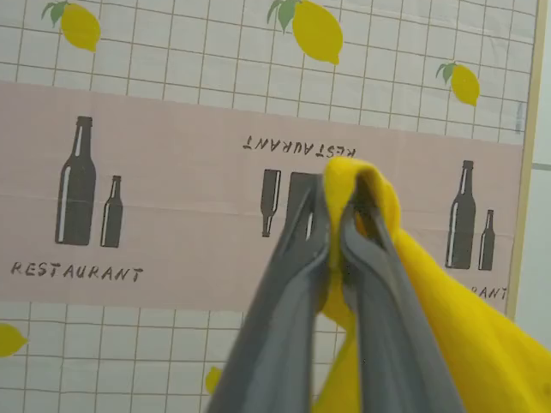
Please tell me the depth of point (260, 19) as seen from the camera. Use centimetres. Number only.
61.6
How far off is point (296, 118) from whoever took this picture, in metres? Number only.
0.637
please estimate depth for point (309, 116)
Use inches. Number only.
25.1
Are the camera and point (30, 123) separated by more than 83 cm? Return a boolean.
false
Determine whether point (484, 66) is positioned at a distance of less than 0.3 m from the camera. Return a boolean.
false
